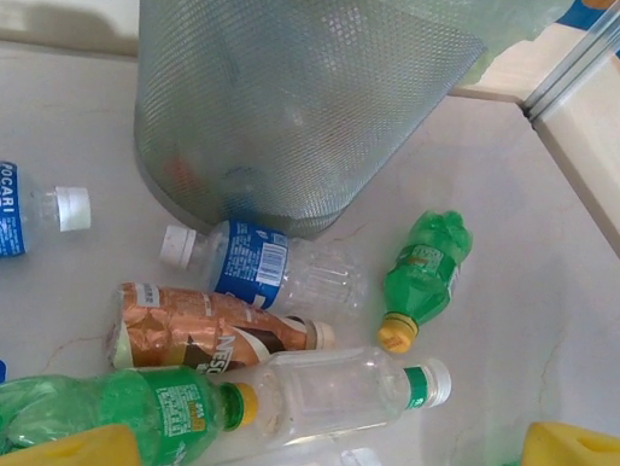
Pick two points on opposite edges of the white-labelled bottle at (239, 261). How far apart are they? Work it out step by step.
True size ≈ 15.9 cm
Endpoints: (164, 240), (366, 297)
Size in pixels = sqrt((366 - 164)^2 + (297 - 240)^2) = 210 px
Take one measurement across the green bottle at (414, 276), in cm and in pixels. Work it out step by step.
True size ≈ 5.5 cm
Endpoints: (394, 266), (450, 295)
Size in pixels = sqrt((450 - 394)^2 + (295 - 266)^2) = 63 px
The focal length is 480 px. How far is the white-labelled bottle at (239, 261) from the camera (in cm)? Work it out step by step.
Depth = focal length * true size / size in pixels = 480 * 15.9 / 210 = 36.3 cm
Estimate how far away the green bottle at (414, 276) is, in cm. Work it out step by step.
Depth = focal length * true size / size in pixels = 480 * 5.5 / 63 = 41.9 cm
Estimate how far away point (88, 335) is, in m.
0.33
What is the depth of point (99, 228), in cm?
37.2
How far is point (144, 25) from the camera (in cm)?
30.2
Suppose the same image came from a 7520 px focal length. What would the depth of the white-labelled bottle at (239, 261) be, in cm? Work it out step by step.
Depth = focal length * true size / size in pixels = 7520 * 15.9 / 210 = 569.4 cm
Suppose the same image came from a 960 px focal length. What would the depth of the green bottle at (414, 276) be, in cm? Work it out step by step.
Depth = focal length * true size / size in pixels = 960 * 5.5 / 63 = 83.8 cm
